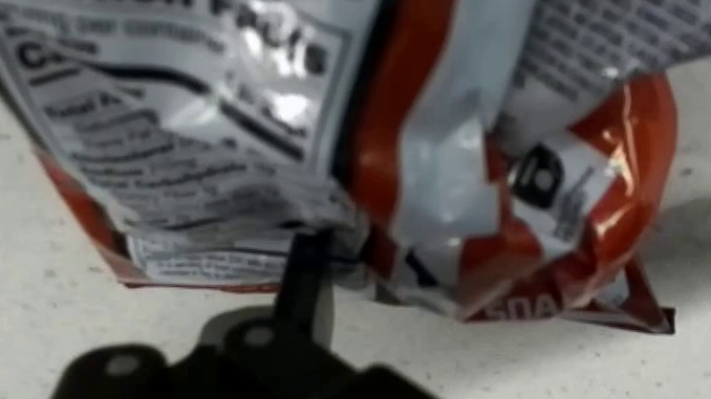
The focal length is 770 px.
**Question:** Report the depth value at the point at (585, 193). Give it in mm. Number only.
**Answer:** 113

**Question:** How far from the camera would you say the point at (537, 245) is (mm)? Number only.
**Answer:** 112

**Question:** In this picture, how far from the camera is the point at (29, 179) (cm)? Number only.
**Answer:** 18.0

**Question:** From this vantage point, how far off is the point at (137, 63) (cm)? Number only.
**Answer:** 9.5

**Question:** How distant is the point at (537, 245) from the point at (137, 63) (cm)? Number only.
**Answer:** 6.1

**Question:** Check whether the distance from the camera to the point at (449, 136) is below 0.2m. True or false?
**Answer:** true

